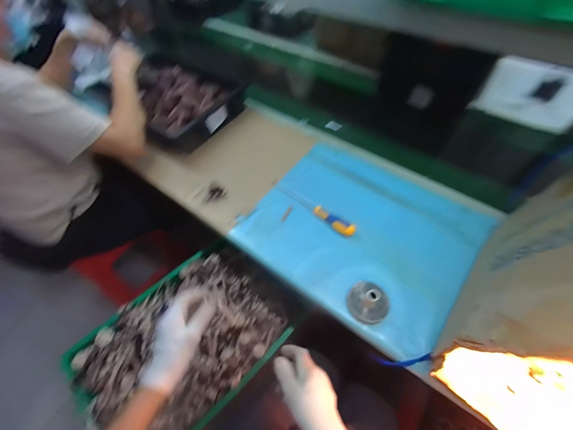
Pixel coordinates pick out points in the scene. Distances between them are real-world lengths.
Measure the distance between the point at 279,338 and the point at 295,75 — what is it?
174.6 cm

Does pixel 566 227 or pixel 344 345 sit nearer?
pixel 566 227

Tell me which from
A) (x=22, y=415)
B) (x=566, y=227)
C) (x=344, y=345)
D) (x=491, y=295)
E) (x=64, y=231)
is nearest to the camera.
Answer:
(x=566, y=227)

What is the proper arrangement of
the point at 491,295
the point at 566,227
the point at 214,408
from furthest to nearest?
the point at 214,408 > the point at 491,295 > the point at 566,227

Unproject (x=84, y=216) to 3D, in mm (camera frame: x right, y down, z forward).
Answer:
(-612, 4, 757)

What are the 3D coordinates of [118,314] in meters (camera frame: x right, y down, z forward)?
(-0.444, 0.262, 0.659)

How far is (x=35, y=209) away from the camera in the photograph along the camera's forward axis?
2.191 ft

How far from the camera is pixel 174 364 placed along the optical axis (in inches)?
16.46

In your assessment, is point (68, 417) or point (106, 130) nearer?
point (106, 130)

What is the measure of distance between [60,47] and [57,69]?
74mm

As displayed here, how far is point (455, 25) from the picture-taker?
1.915 feet

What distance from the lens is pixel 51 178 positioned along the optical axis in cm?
65.9

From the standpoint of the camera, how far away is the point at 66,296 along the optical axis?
1.212m

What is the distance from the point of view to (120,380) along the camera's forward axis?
1.831 feet

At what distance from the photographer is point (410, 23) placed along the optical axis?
60.0 centimetres

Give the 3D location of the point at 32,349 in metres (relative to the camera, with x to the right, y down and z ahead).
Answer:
(-1.221, 0.644, 1.199)

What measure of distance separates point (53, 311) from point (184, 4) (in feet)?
5.573

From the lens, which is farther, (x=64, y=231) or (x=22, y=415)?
(x=22, y=415)

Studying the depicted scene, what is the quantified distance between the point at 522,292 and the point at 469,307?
4.01 inches

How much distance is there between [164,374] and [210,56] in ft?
5.392

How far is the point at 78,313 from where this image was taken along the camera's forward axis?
1.248 m

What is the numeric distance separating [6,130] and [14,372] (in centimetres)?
125.6

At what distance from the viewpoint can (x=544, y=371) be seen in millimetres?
405
